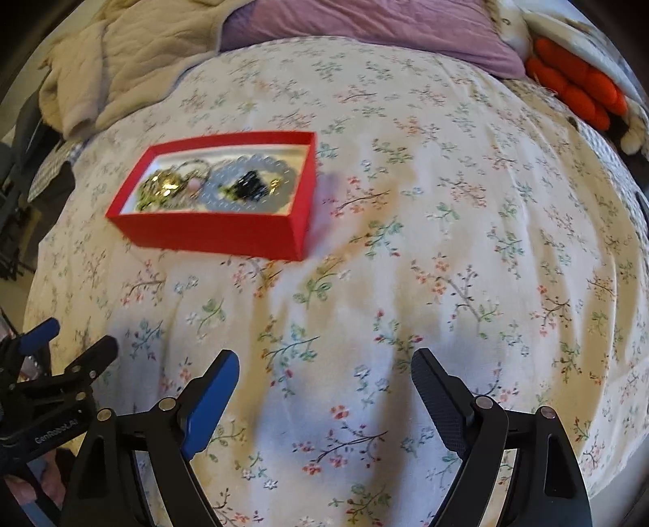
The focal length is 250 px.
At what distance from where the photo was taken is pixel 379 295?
0.579 ft

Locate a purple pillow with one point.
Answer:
(365, 24)

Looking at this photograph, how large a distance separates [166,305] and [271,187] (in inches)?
5.11

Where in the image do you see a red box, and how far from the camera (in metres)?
(214,235), 0.169 metres

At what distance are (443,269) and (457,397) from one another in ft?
0.424

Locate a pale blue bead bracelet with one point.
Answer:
[243, 199]

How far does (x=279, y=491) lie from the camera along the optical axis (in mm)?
123

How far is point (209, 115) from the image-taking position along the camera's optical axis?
0.916 feet

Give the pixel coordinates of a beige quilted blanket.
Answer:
[121, 61]

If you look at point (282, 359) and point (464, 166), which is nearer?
point (282, 359)

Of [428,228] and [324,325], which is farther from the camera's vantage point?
[428,228]

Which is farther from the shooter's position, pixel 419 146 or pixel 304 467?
pixel 419 146

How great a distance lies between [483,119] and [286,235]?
1.161 ft

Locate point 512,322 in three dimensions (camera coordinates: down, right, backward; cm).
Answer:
(3.0, 15.1, -16.0)

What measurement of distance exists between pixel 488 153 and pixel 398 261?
21.8 centimetres

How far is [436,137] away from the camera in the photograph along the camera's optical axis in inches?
9.52

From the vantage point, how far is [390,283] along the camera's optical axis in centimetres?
17.9

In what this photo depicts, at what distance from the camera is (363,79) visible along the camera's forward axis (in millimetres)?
280

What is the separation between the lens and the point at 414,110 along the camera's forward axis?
260 millimetres

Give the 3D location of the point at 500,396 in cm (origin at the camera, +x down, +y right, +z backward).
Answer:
(8.2, 12.9, -13.8)

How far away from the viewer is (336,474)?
0.130 meters
